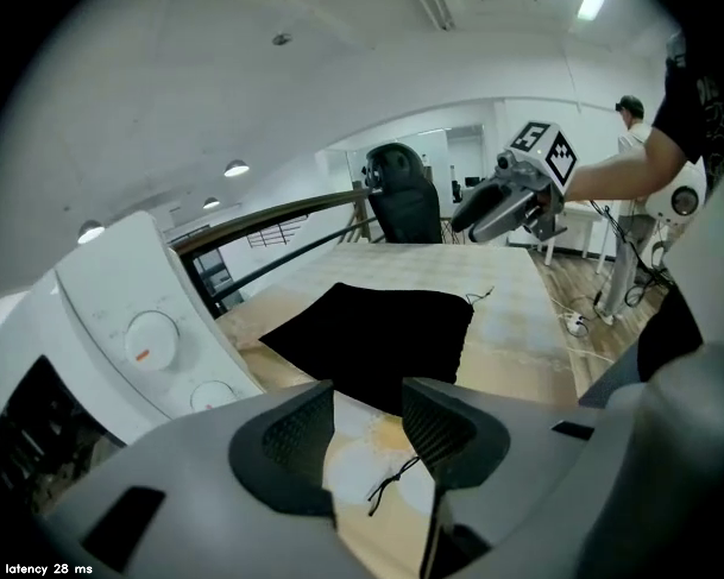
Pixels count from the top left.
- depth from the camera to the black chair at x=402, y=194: 63 centimeters
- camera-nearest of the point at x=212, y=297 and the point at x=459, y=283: The point at x=459, y=283
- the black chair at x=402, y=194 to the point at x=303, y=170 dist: 429 centimeters
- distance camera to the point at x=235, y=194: 507 centimeters
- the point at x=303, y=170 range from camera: 376 centimeters
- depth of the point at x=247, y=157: 359 centimeters
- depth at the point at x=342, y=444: 15 centimeters
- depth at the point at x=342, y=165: 421 centimeters
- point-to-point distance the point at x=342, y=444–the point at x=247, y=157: 576 centimeters
